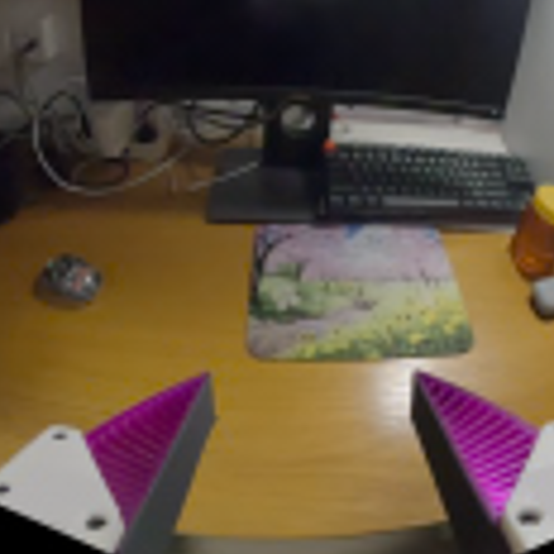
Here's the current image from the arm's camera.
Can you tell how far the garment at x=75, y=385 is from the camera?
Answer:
not in view
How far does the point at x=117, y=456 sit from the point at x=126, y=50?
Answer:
0.471 meters
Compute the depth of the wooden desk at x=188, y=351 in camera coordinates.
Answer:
0.458 meters
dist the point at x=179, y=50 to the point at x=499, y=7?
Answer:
0.389 meters
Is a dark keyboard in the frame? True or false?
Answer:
true
